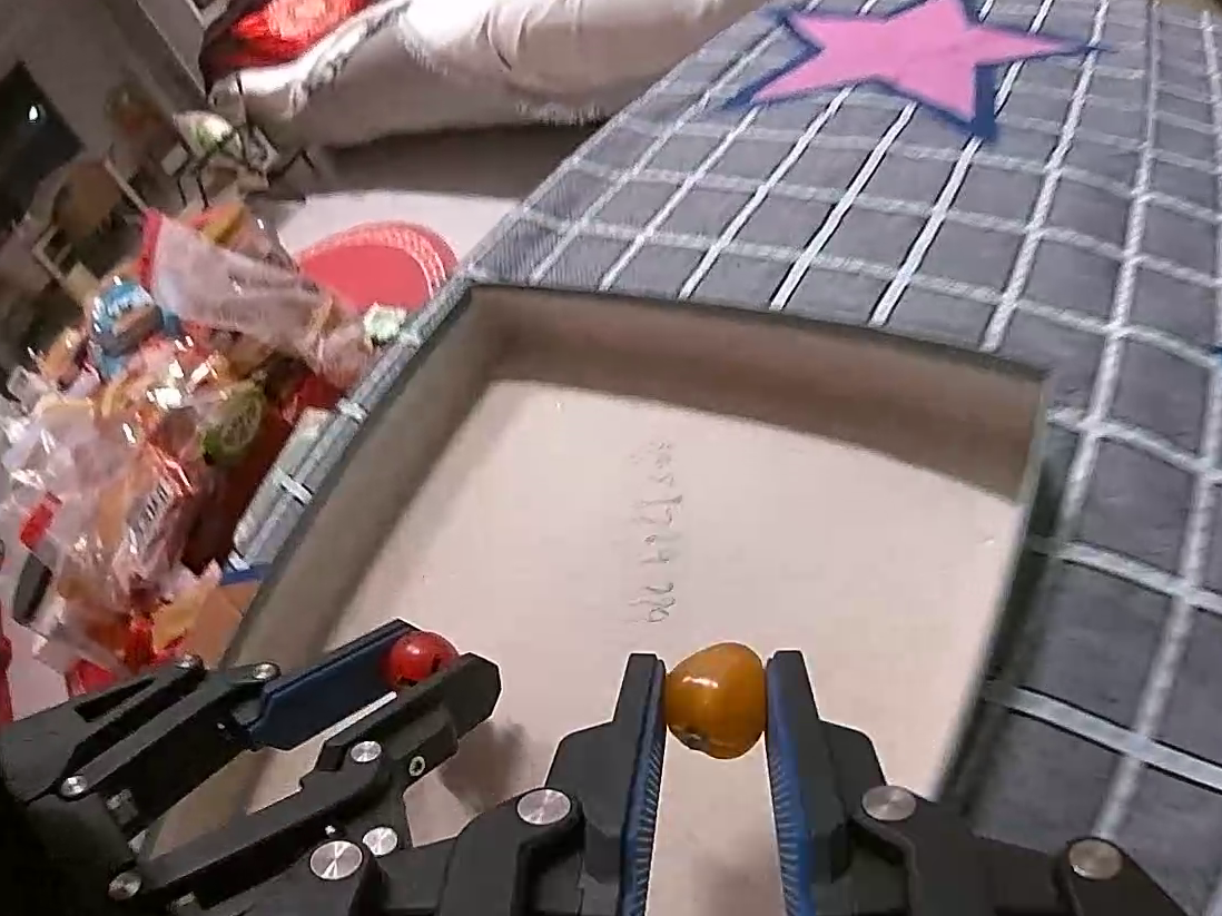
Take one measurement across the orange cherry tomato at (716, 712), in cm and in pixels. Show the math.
Actual span ≈ 2.2 cm
Endpoints: (716, 643), (716, 759)
Apparent span = 759 - 643 = 116 px
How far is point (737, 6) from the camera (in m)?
0.803
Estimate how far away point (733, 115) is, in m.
0.320
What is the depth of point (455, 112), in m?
1.379
